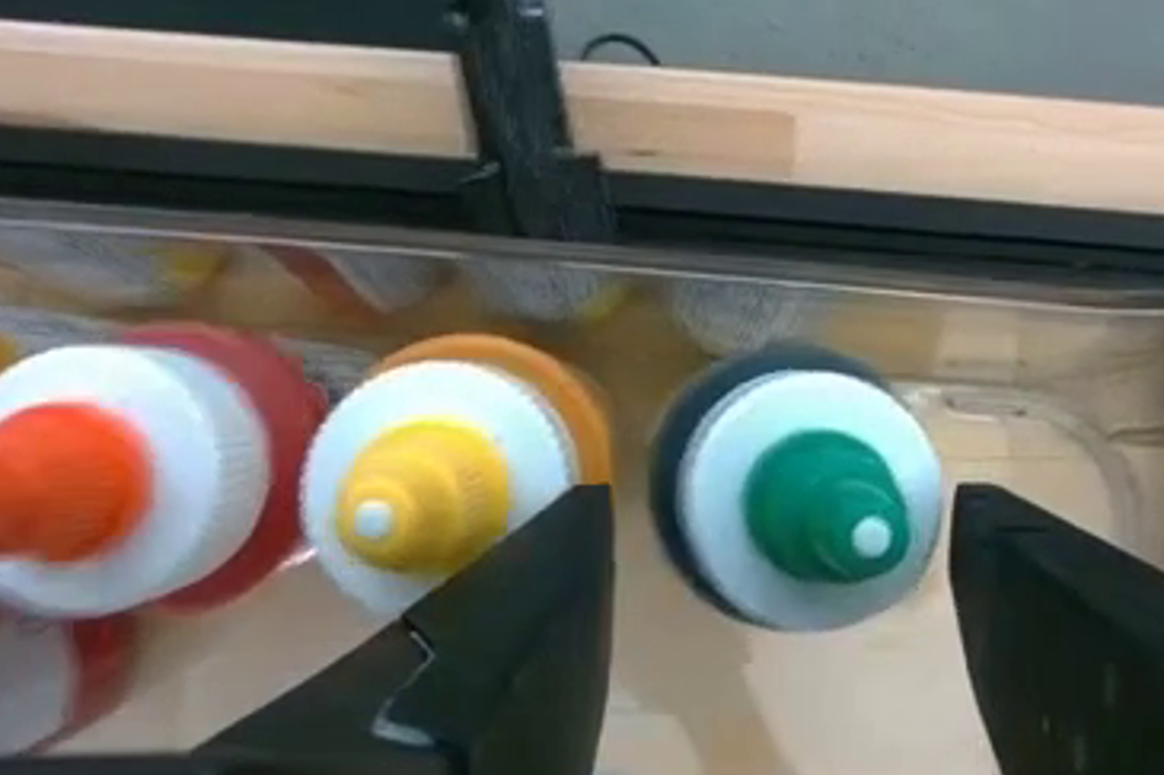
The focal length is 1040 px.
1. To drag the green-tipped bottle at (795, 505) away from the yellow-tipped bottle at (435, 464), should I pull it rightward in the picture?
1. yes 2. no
1
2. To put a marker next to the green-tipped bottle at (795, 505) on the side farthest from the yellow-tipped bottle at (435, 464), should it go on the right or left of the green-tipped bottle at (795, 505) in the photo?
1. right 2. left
1
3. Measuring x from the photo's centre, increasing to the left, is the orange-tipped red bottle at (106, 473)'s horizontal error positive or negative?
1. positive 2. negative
1
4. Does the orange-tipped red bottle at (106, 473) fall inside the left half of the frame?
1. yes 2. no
1
